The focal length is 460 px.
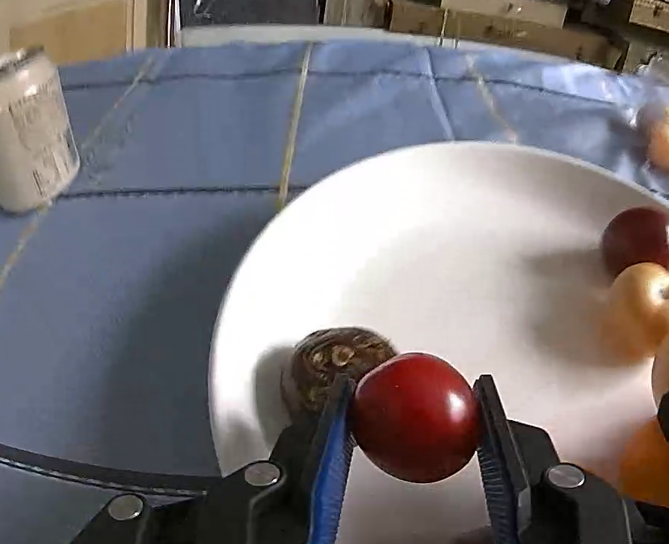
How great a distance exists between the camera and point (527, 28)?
1020 mm

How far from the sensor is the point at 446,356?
175 millimetres

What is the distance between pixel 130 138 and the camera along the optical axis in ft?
0.977

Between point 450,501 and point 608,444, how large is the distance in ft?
0.223

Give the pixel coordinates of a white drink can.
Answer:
[24, 131]

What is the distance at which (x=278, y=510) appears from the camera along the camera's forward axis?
0.245 feet

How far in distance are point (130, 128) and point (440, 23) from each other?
98.6 cm

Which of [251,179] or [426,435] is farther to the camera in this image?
[251,179]

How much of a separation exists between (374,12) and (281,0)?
0.802ft

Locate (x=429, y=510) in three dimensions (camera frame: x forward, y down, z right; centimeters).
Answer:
(13.2, 7.7, 2.8)

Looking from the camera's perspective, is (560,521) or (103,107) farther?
(103,107)

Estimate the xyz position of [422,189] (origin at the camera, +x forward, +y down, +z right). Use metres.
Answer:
(0.219, -0.040, 0.042)

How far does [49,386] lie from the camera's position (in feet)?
0.546

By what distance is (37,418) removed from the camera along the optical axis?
156 millimetres

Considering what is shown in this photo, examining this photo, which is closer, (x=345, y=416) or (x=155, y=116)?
(x=345, y=416)

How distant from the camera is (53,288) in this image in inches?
7.98

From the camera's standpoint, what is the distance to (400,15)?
1.044 m

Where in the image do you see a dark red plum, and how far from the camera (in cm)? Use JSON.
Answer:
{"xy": [417, 418], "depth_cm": 9.7}

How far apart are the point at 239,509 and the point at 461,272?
0.524ft
